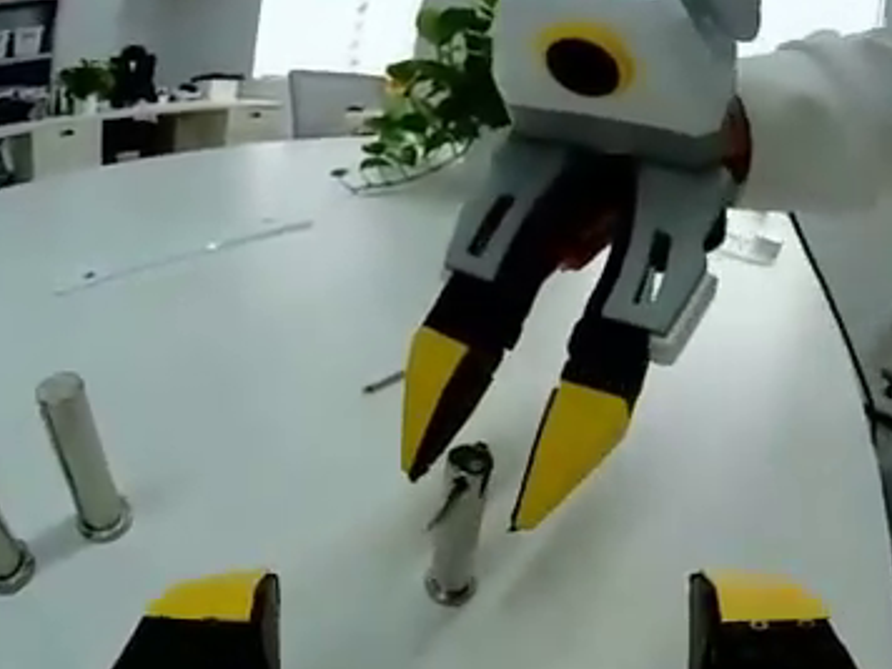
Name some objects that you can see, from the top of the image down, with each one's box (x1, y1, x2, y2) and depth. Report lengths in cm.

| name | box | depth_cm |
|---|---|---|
| green potted plant | [58, 60, 113, 113] | 229.7 |
| gray mesh office chair | [288, 70, 386, 138] | 156.9 |
| silver metal cylinder | [38, 371, 133, 541] | 16.0 |
| silver metal cylinder | [426, 443, 494, 606] | 15.8 |

